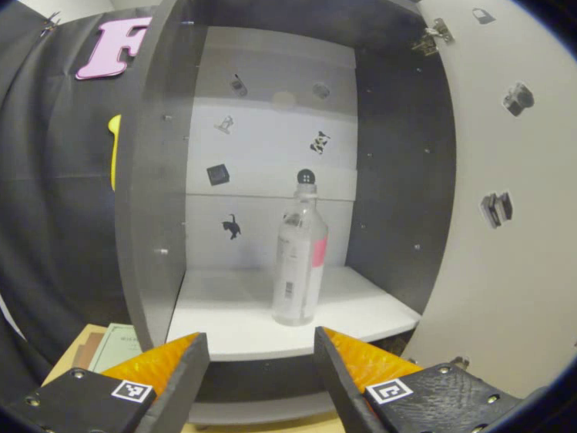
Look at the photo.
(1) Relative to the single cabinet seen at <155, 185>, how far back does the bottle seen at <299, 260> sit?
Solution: Estimated 8 centimetres.
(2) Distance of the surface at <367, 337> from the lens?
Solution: Estimated at 29 centimetres.
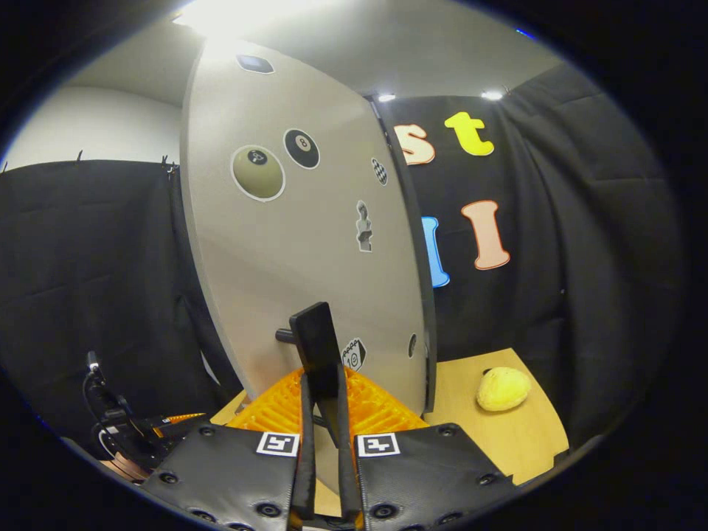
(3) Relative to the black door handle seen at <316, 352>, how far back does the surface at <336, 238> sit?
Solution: Estimated 9 centimetres.
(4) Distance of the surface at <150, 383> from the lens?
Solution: Estimated at 64 centimetres.
